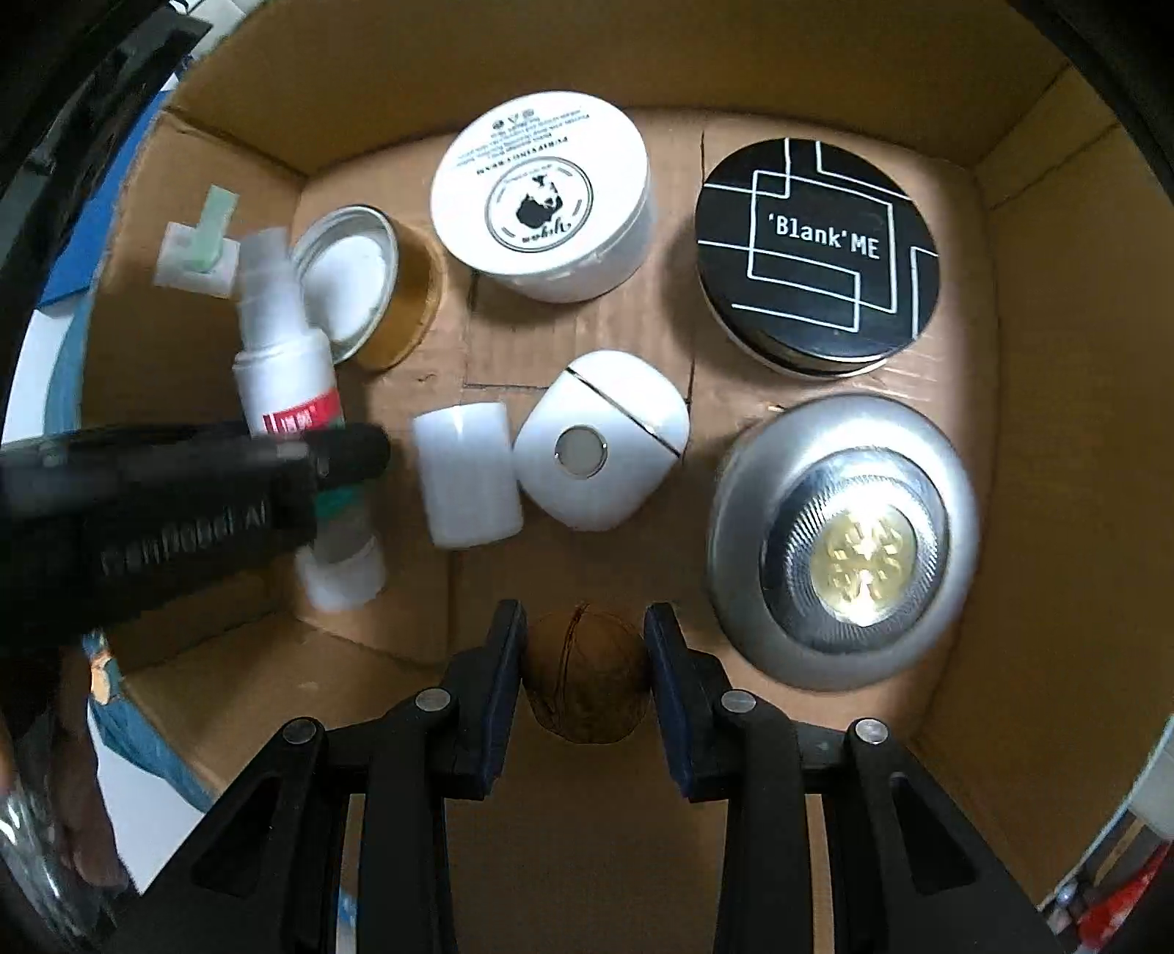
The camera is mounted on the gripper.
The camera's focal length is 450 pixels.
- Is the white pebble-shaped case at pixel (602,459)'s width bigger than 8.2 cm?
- No.
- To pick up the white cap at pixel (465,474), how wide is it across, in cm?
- Roughly 2.9 cm.
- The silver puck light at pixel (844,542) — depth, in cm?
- Roughly 7.7 cm.
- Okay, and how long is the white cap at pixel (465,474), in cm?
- Roughly 4.2 cm.
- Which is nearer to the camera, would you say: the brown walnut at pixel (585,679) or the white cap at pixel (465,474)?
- The brown walnut.
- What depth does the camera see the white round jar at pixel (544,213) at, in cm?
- Roughly 10.1 cm.
